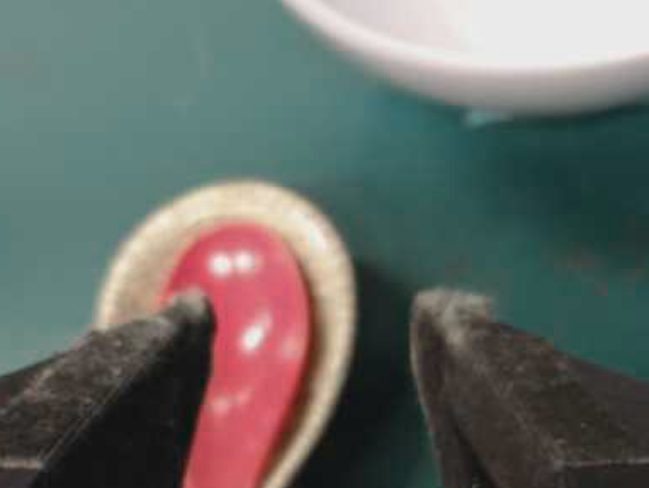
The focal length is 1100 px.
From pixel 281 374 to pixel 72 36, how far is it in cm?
16.2

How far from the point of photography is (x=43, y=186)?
1.080 ft

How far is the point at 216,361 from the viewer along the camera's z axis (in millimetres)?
264

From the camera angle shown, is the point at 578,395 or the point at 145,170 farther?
the point at 145,170

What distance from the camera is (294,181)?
1.025 ft

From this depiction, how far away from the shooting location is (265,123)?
32.6 cm

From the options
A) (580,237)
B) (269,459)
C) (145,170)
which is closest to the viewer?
(269,459)

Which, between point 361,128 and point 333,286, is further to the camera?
point 361,128

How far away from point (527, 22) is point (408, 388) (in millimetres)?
111

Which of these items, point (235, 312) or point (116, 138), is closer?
point (235, 312)

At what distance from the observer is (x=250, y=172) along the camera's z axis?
0.317 metres

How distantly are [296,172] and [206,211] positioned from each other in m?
0.044

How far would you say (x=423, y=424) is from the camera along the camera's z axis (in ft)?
0.867

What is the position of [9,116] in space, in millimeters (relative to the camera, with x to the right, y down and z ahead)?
(-99, -40, 348)

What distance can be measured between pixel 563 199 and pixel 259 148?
89mm

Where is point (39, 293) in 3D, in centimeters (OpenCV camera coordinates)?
(-7.9, 1.4, 30.8)

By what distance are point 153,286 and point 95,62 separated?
0.109 m

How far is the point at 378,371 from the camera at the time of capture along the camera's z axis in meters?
0.275

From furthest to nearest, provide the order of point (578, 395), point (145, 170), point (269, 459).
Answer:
point (145, 170), point (269, 459), point (578, 395)

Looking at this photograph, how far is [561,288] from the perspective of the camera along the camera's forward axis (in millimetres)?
277

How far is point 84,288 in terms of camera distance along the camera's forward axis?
306 mm

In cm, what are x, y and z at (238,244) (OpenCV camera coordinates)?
(-2.1, 0.0, 27.1)
